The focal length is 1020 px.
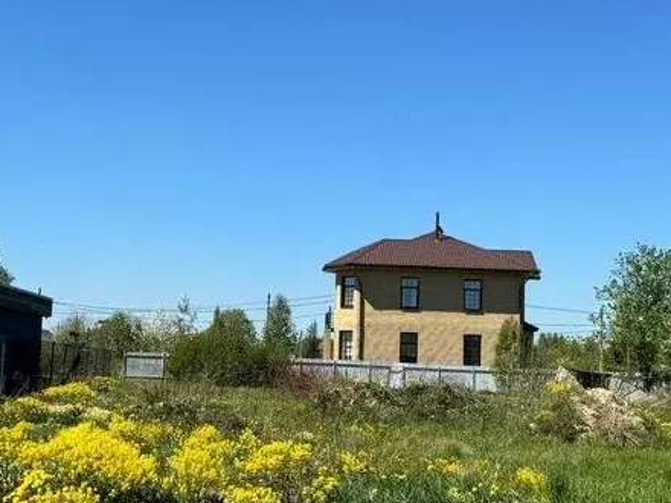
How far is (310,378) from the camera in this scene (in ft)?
108

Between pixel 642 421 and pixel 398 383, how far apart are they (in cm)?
1341

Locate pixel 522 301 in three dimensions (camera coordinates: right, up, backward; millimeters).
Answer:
(8539, -2303, -47382)

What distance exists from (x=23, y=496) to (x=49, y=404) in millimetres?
12692

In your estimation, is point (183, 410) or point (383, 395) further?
point (383, 395)

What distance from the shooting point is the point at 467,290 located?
47.0 m

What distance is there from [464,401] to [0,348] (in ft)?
38.5

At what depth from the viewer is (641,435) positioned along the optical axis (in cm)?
2001

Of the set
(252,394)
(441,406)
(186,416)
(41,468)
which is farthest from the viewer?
(252,394)

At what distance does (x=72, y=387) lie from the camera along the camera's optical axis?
66.5 ft

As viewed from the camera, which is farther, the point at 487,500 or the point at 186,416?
the point at 186,416

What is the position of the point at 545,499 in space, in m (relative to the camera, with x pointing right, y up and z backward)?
(1.63, -1.95, -8.08)

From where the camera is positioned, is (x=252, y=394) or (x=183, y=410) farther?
(x=252, y=394)

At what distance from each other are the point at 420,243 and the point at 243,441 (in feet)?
132

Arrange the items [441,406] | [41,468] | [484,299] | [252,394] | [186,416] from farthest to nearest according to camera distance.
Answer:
[484,299] > [252,394] > [441,406] > [186,416] > [41,468]

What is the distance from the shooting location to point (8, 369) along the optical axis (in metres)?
26.6

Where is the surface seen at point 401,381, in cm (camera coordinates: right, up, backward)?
(219, -440, -3433)

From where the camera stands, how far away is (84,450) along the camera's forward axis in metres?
7.30

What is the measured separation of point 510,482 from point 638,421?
44.0 feet

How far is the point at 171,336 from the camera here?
54.0m

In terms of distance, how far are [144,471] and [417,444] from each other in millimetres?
9492

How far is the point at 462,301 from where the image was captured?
154ft

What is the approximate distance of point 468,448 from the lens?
16196 millimetres
